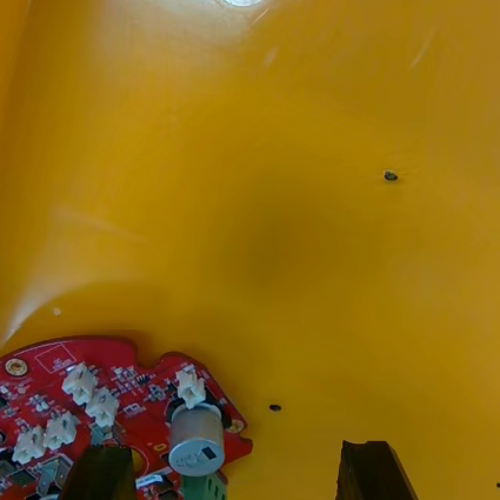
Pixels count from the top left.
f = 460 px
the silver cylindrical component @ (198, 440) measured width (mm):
15
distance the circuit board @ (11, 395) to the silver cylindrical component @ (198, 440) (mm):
57
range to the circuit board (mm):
134
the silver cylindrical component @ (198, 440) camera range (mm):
128
